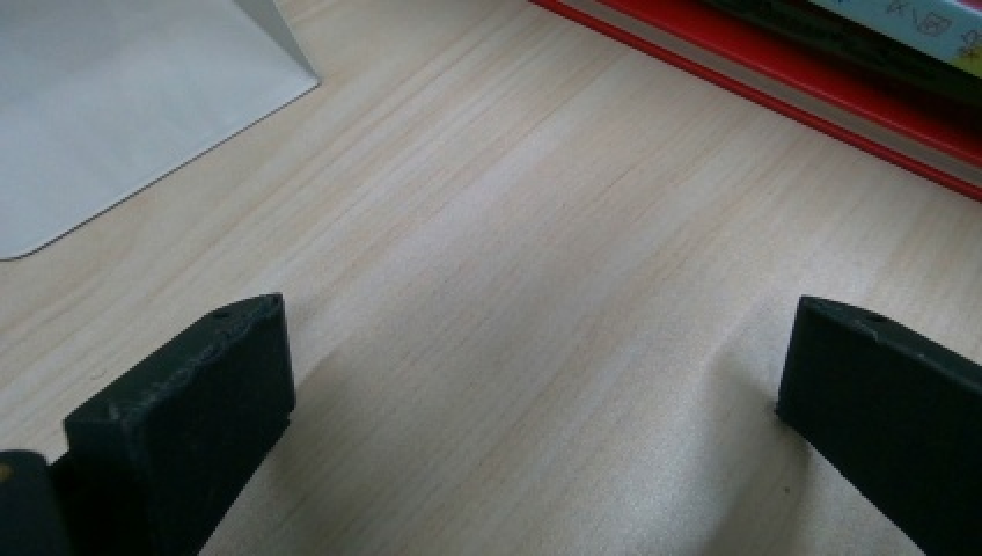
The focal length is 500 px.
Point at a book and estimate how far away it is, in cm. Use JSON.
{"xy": [918, 130], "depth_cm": 11.4}
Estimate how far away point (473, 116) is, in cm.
12.9
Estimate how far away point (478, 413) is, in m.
0.096
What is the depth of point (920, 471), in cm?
6.3
